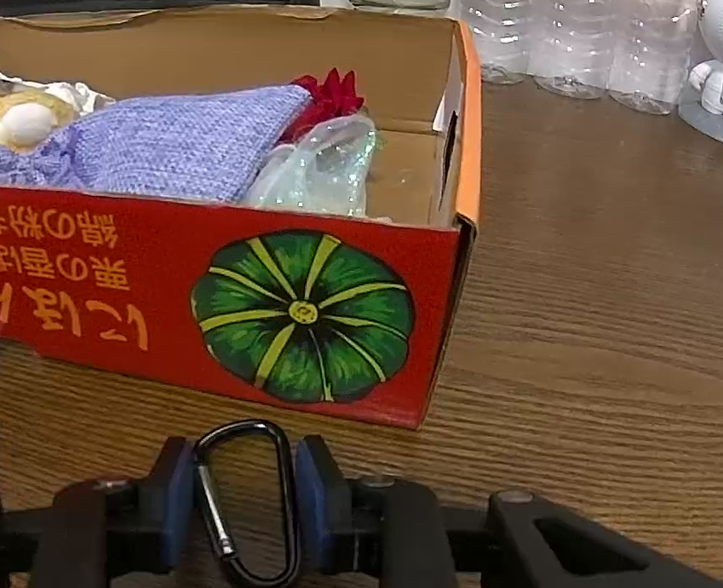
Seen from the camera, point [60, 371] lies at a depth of 20 cm.
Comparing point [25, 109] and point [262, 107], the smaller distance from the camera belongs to point [262, 107].
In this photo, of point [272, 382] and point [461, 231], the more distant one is point [272, 382].
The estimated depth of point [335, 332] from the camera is 17 cm.
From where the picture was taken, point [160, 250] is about 16 cm away.
